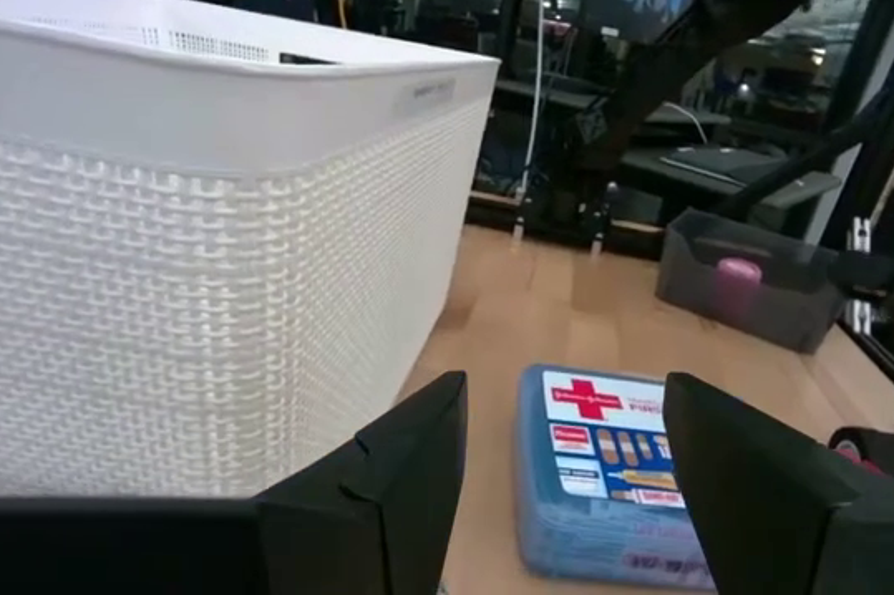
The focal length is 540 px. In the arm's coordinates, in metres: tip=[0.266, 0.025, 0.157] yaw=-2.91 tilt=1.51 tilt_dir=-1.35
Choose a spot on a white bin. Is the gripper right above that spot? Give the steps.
White bin: at (221, 189)
Going straight down, the gripper lands: below the image
Offset right in the image: about -0.084 m
Offset up in the image: about 0.034 m
Image right, in the arm's axes = (cos(yaw), sin(yaw)) = (cos(-2.91), sin(-2.91)) = (-0.973, -0.230)
Image up, in the arm's axes = (-sin(yaw), cos(yaw)) = (0.230, -0.973)
Move = offset right * image right + offset up * image up = -0.084 * (-0.973, -0.230) + 0.034 * (0.230, -0.973) = (0.090, -0.014) m
Goal = tip + move = (0.266, 0.025) + (0.090, -0.014) = (0.356, 0.011) m
Length of the move = sqrt(0.090^2 + (-0.014)^2) = 0.091 m
Lined up (within 0.02 m)? 0.091 >= 0.02, so no
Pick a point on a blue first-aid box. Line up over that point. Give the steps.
Blue first-aid box: at (604, 526)
Going straight down, the gripper lands: below the image
Offset right in the image: about 0.058 m
Offset up in the image: about 0.105 m
Image right, in the arm's axes = (cos(yaw), sin(yaw)) = (cos(-2.91), sin(-2.91)) = (-0.973, -0.230)
Image up, in the arm's axes = (-sin(yaw), cos(yaw)) = (0.230, -0.973)
Move = offset right * image right + offset up * image up = 0.058 * (-0.973, -0.230) + 0.105 * (0.230, -0.973) = (-0.032, -0.116) m
Goal = tip + move = (0.266, 0.025) + (-0.032, -0.116) = (0.234, -0.091) m
Length of the move = sqrt((-0.032)^2 + (-0.116)^2) = 0.120 m
Lined up before the move (within 0.02 m)? 0.120 >= 0.02, so no
